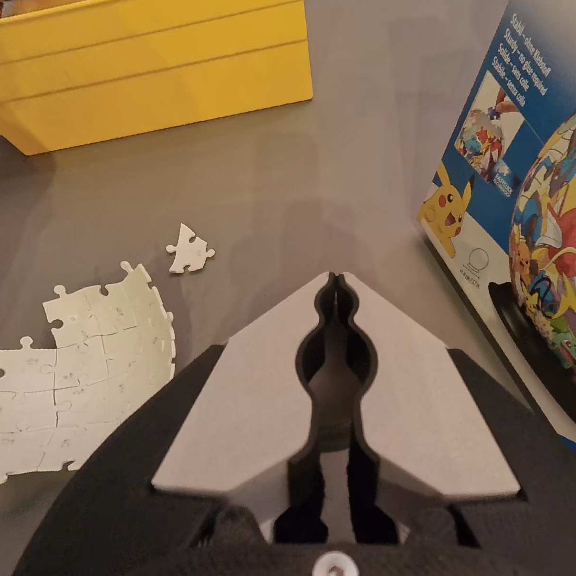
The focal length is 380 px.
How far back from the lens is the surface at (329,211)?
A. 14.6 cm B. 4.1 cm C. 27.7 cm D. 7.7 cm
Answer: C. 27.7 cm
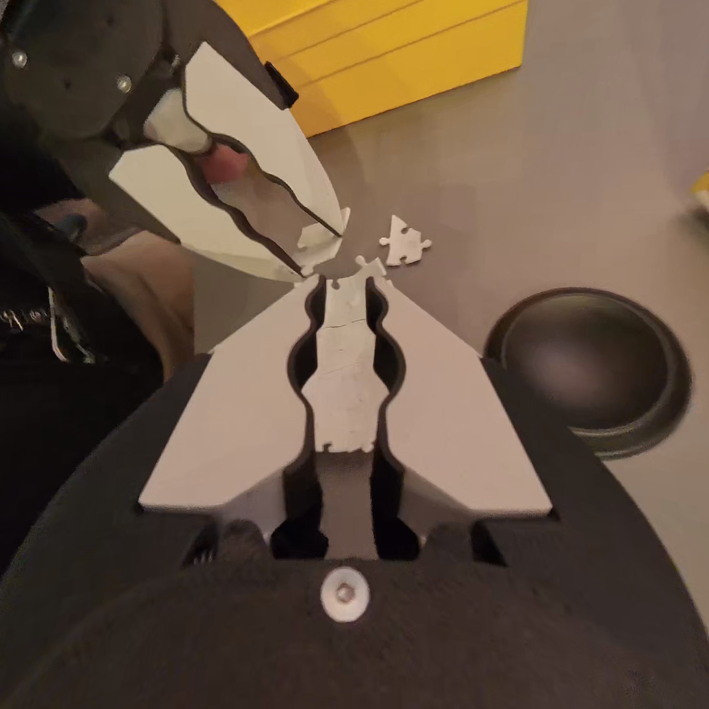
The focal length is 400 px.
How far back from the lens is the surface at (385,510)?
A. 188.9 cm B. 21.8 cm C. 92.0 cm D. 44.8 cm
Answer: B. 21.8 cm
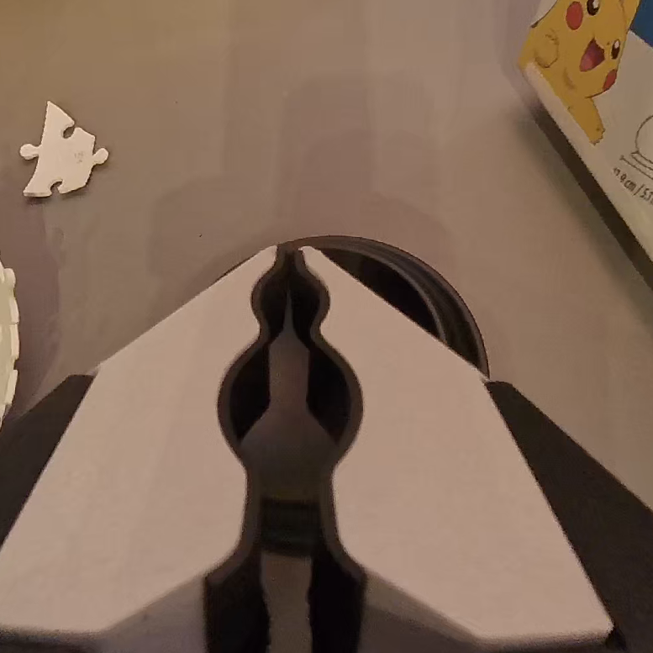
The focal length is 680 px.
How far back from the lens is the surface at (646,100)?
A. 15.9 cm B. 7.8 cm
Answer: A. 15.9 cm
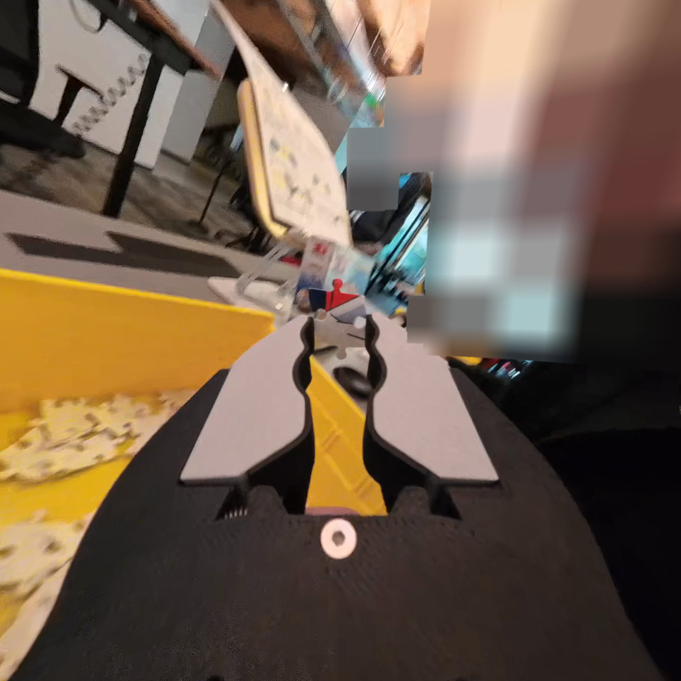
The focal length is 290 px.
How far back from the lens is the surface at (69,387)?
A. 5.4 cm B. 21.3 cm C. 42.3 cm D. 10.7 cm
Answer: B. 21.3 cm
